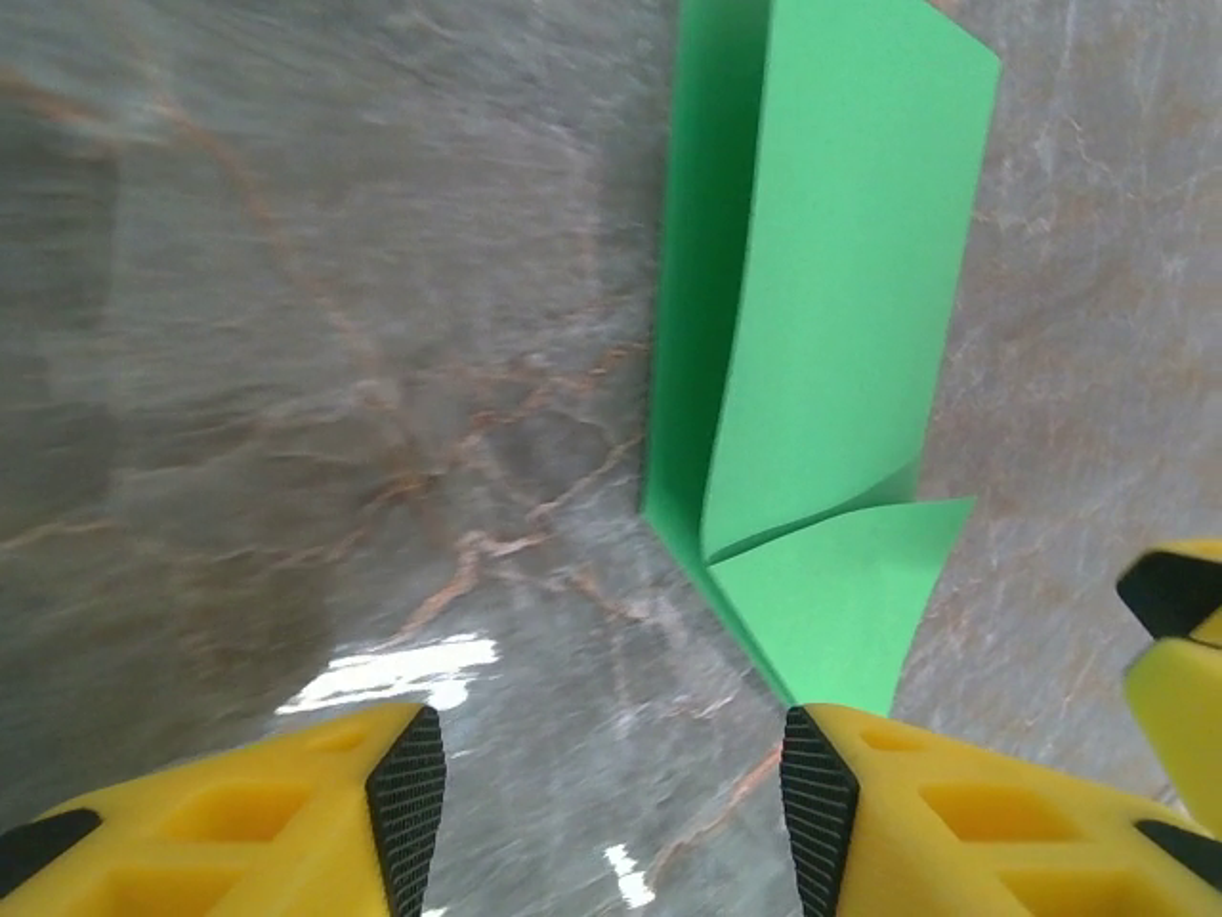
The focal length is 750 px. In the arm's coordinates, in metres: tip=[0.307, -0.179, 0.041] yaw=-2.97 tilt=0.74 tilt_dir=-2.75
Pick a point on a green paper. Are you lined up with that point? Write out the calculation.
Green paper: pixel (829, 125)
Spot straight below the gripper: (477, 640)
Error right in the image ≈ 0.077 m
Error up in the image ≈ 0.077 m
Image right, in the arm's axes = (cos(yaw), sin(yaw)) = (cos(-2.97), sin(-2.97)) = (-0.985, -0.171)
Image up, in the arm's axes = (-sin(yaw), cos(yaw)) = (0.171, -0.985)
Move = error right × image right + error up × image up = 0.077 × (-0.985, -0.171) + 0.077 × (0.171, -0.985) = (-0.063, -0.089) m
New position = tip + move = (0.307, -0.179) + (-0.063, -0.089) = (0.244, -0.268) m
Length of the move = √((-0.063)² + (-0.089)²) = 0.109 m
Lined up (within 0.02 m)? 0.109 ≥ 0.02, so no
